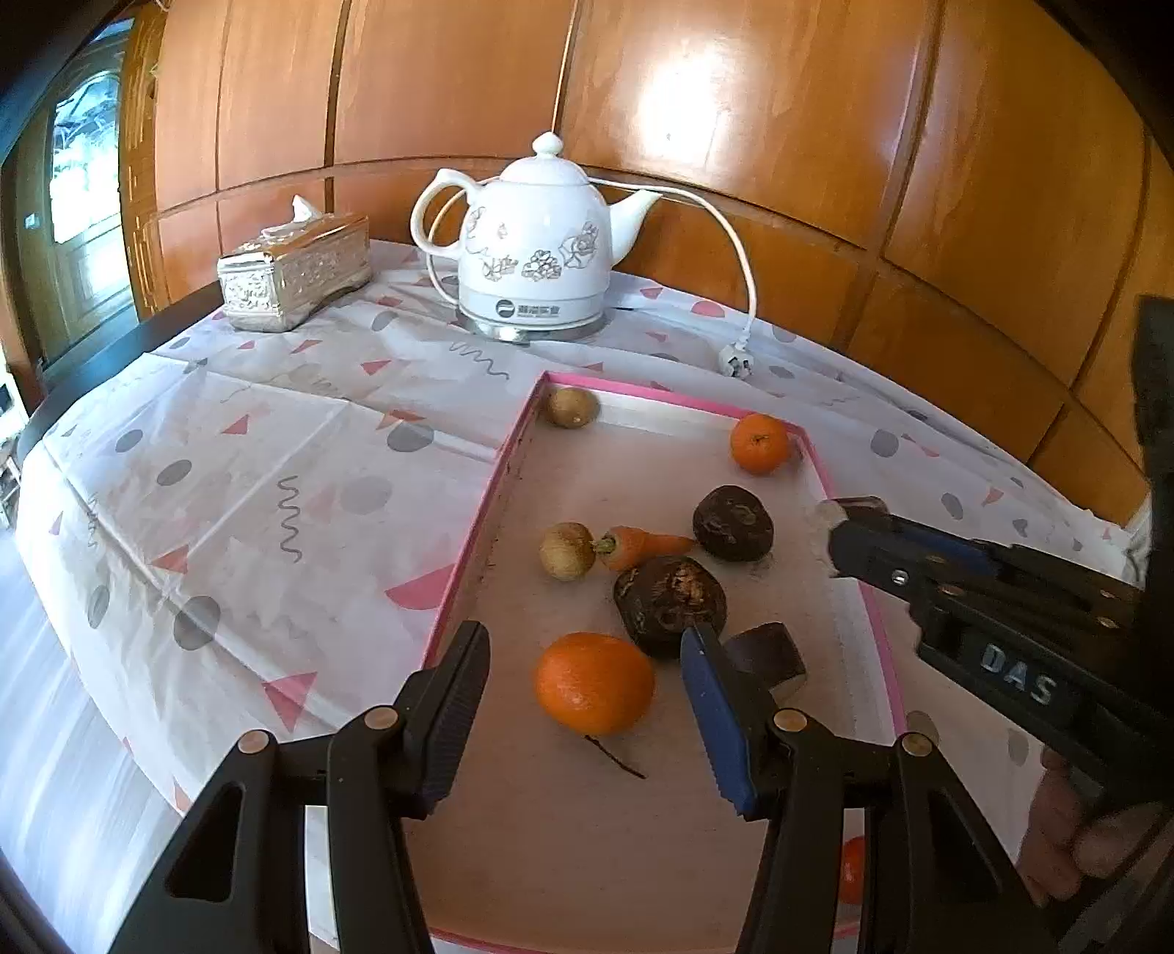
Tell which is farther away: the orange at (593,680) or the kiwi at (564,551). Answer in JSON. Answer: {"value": "kiwi"}
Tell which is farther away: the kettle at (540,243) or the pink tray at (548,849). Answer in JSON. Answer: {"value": "kettle"}
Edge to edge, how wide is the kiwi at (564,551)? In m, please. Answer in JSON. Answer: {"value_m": 0.02}
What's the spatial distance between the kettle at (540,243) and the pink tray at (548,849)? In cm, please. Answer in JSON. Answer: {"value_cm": 40}
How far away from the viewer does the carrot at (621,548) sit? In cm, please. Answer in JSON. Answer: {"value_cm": 19}
